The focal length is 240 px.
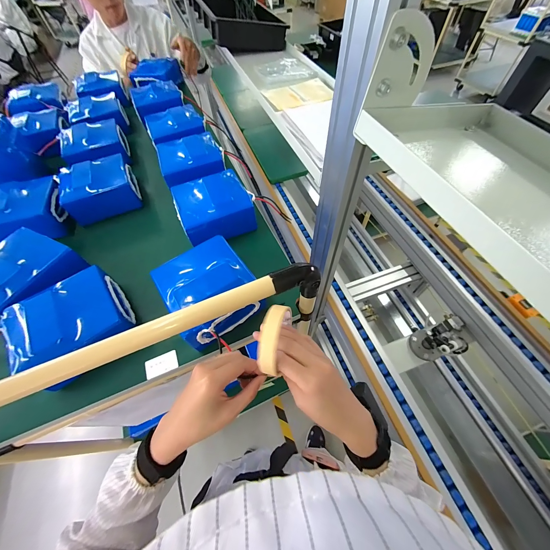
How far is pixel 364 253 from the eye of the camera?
145.7 cm

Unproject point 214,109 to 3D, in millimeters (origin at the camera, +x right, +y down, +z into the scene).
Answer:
(-531, -1461, 2140)

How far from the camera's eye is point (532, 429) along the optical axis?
2.923 feet

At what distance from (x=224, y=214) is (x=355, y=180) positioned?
10.02 inches

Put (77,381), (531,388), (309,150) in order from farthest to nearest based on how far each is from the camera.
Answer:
1. (531,388)
2. (309,150)
3. (77,381)

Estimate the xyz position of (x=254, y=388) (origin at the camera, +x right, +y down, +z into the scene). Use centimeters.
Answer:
(-2.7, 14.7, 31.4)

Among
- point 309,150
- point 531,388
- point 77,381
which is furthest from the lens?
point 531,388

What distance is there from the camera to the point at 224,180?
526mm

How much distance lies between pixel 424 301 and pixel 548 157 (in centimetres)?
99.9

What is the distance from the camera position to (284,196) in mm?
1182

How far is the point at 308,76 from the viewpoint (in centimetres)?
82.2

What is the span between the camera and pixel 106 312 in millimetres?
374

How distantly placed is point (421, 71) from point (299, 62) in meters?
0.818

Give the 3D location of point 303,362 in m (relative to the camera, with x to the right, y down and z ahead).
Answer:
(0.033, 0.103, 0.285)

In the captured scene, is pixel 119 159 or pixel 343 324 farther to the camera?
pixel 343 324

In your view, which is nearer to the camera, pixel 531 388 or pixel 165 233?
pixel 165 233

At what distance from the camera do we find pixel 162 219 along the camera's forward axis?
601mm

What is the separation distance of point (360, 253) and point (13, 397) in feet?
4.817

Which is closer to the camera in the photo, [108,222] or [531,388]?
[108,222]

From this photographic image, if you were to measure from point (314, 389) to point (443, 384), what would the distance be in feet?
3.897

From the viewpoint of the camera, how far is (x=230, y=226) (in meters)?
0.508

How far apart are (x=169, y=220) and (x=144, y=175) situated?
210 mm

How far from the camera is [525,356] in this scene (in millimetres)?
743
